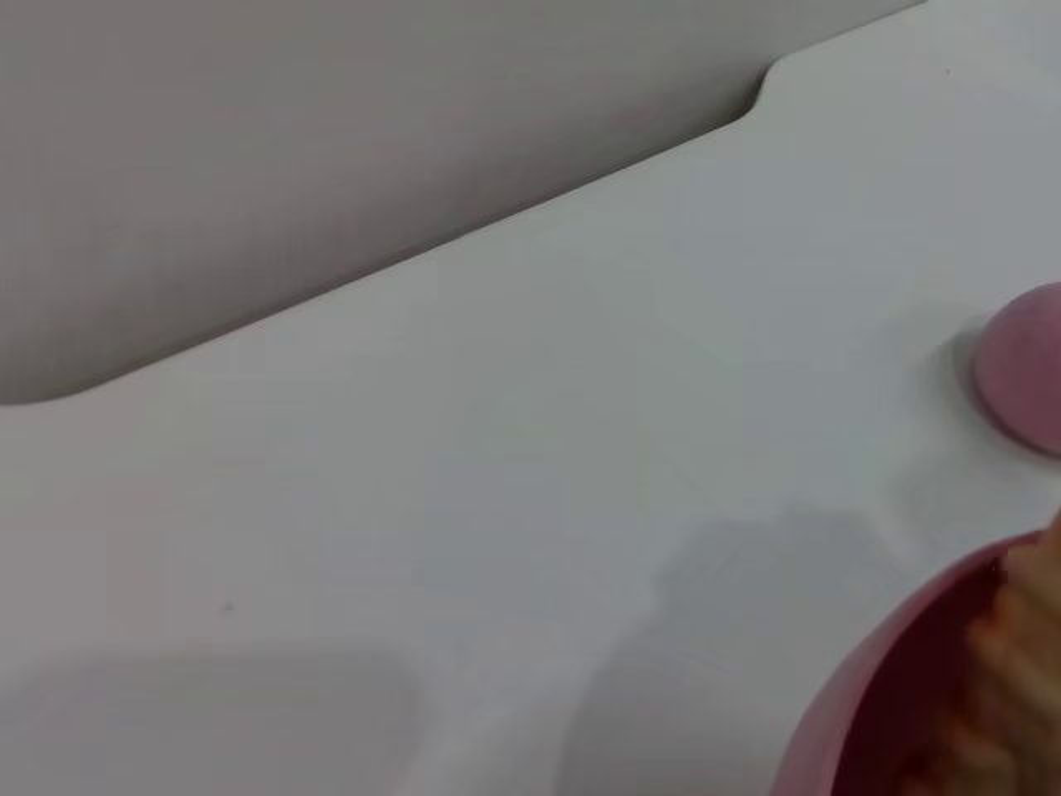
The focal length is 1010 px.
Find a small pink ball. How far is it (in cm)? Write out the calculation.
Position in the image: (1018, 352)
Edge pixels: (1017, 299), (1017, 436)
Size in pixels = 436 − 299 = 137 px
Real size ≈ 4.9 cm
Depth = focal length × real size / size in pixels = 1010 × 4.9 / 137 = 36.1 cm
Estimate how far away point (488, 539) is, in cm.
30.0
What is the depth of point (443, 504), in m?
0.305
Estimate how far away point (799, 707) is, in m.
0.282
